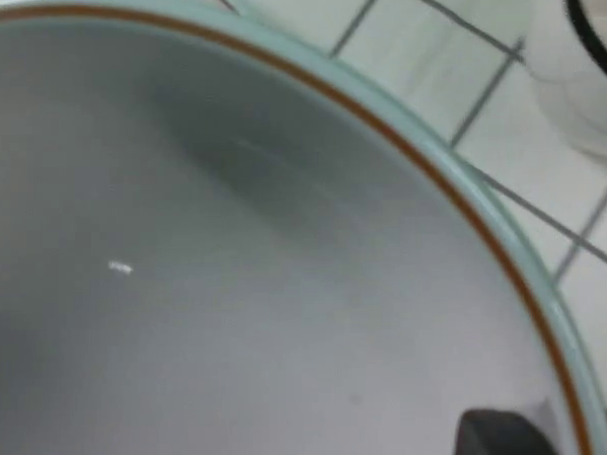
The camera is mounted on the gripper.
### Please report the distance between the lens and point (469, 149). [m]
Close to 0.304 meters.

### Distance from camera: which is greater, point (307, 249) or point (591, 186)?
That's point (591, 186).

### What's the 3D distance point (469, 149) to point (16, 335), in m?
0.196 meters or so.

